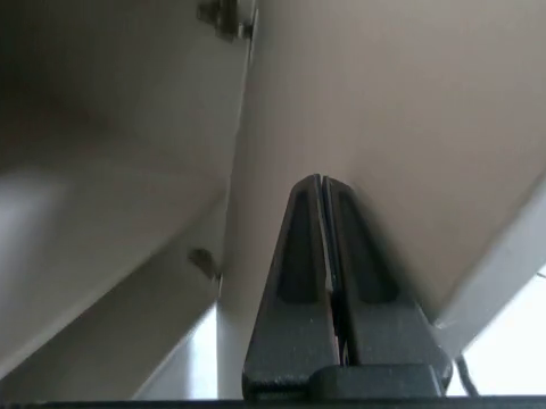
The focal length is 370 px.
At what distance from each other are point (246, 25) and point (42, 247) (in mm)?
303

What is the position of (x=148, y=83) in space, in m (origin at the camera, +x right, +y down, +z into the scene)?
(-0.155, -0.151, 0.471)

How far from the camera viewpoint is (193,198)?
0.472 metres

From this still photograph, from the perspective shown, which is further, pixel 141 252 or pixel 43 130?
pixel 43 130

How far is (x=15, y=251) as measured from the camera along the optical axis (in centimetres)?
37.6

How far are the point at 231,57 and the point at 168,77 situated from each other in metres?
0.099

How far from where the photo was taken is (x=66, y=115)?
562 mm

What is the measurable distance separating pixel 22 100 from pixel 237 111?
370 mm

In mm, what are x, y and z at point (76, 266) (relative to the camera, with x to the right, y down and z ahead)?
(-194, 62, 373)

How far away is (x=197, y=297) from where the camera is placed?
63.9 centimetres

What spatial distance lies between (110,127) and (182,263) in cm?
23.6

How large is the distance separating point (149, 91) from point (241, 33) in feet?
0.540

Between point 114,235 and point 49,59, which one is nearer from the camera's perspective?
point 114,235

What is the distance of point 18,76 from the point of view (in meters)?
0.587

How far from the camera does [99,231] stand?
16.18 inches

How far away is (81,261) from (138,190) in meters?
0.119

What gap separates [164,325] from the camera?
1.991ft

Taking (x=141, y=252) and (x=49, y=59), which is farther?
(x=49, y=59)

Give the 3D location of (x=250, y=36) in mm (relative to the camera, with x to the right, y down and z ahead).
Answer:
(-22, -169, 374)

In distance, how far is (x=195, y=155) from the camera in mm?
494

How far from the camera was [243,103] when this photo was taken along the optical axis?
41.3 cm
